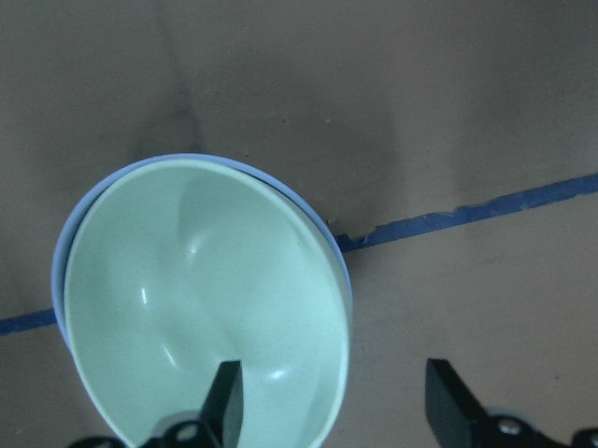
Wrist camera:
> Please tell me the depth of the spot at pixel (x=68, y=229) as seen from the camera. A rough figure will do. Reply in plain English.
Looking through the camera, the spot at pixel (x=68, y=229) is about 7 in away.
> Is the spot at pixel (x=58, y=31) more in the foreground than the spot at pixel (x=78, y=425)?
Yes
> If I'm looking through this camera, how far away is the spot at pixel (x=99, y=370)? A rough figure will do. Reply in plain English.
The image puts the spot at pixel (x=99, y=370) at a depth of 8 in.
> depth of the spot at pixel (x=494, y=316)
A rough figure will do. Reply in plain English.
The image puts the spot at pixel (x=494, y=316) at a depth of 9 in.
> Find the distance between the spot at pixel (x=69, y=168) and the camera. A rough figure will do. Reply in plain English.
The distance from the camera to the spot at pixel (x=69, y=168) is 9 in.
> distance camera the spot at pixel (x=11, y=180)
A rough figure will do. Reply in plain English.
The camera is separated from the spot at pixel (x=11, y=180) by 9 in.
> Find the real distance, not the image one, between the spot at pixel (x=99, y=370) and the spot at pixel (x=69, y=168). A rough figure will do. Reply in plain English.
The actual distance between the spot at pixel (x=99, y=370) and the spot at pixel (x=69, y=168) is close to 4 in.
